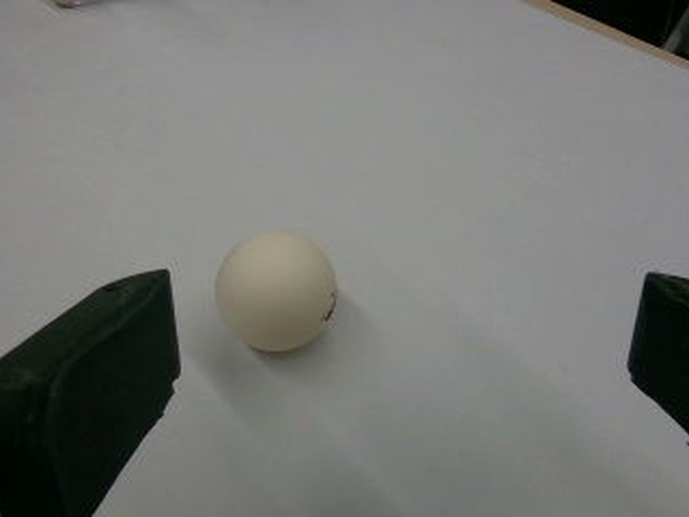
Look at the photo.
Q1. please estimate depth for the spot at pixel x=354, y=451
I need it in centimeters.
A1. 14.5 centimeters.

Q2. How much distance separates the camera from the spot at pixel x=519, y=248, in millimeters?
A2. Depth: 209 millimeters.

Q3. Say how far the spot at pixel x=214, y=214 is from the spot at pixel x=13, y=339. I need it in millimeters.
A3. 84 millimeters or so.

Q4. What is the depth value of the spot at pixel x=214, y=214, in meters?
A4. Depth: 0.205 meters.

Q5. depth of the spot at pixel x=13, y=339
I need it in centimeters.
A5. 15.9 centimeters or so.

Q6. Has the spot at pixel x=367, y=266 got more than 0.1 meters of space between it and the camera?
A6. yes

